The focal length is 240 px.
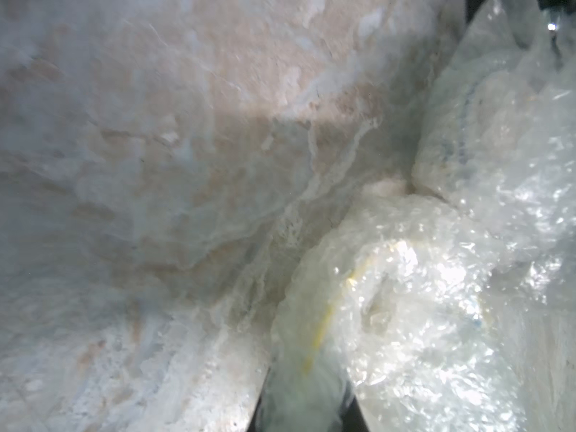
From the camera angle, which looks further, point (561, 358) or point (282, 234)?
point (561, 358)

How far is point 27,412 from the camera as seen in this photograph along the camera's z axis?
0.115 metres

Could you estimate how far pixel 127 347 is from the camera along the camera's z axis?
0.127 metres

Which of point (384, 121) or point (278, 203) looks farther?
point (384, 121)

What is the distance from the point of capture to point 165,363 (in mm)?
131

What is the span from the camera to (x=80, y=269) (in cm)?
12.4

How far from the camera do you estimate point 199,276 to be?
0.139 m

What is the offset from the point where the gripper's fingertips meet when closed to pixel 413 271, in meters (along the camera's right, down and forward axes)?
(0.049, -0.028, 0.008)

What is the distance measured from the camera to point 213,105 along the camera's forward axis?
0.481 ft

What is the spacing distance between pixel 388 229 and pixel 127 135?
0.454ft

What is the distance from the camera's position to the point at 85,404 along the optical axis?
0.121 m

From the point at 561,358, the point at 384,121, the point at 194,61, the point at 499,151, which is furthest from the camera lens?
the point at 561,358

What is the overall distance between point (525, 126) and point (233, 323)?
0.182m

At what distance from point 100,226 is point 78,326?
0.045 meters

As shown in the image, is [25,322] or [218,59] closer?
[25,322]

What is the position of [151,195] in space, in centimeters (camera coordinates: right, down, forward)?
(-7.2, -1.0, 13.5)

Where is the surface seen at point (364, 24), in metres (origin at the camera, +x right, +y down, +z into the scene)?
(0.060, -0.140, 0.187)

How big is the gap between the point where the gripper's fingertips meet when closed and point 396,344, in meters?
0.042

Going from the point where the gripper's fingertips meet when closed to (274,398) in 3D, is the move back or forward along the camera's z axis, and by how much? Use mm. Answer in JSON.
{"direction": "back", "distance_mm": 26}

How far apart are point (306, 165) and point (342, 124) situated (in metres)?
0.042

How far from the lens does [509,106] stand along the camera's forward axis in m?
0.118

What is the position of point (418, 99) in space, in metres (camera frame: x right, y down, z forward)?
(0.112, -0.093, 0.201)

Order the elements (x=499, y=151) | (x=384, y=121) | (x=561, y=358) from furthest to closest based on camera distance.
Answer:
(x=561, y=358), (x=384, y=121), (x=499, y=151)

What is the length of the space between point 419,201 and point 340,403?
0.293 feet

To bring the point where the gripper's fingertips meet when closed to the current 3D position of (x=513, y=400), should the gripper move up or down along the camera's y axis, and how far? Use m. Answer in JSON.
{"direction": "down", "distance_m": 0.037}

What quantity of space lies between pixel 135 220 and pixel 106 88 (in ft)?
0.216

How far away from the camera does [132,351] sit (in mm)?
128
